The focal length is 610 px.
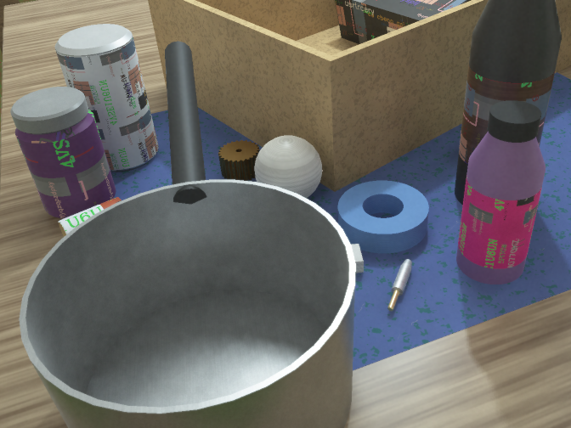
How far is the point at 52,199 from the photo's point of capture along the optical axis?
504 mm

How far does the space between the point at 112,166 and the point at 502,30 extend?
1.176 feet

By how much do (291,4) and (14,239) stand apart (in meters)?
0.457

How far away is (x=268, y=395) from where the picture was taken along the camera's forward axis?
0.258 m

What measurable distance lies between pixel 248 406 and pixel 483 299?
0.716 ft

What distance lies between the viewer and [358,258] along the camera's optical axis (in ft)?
1.436

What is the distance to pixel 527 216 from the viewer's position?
38.9cm

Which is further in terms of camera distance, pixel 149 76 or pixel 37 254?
pixel 149 76

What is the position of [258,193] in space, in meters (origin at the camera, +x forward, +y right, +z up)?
(0.377, -0.017, 0.013)

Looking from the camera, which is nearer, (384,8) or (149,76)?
(384,8)

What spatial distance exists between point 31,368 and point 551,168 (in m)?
0.444

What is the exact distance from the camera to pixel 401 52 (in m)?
0.499

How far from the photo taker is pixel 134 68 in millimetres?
537

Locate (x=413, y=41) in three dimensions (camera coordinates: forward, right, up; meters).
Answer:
(0.503, 0.107, 0.144)

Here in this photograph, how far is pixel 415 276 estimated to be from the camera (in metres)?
0.435

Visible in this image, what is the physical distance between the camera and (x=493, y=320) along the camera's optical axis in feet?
1.300

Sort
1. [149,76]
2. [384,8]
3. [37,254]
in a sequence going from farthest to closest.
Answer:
[149,76]
[384,8]
[37,254]

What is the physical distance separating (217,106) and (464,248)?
32.0 centimetres

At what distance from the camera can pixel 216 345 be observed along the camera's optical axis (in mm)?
393

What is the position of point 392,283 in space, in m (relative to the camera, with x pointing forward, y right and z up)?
(0.431, 0.077, -0.049)

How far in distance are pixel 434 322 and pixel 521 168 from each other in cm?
11.4

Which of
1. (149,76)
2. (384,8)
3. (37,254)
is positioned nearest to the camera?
(37,254)
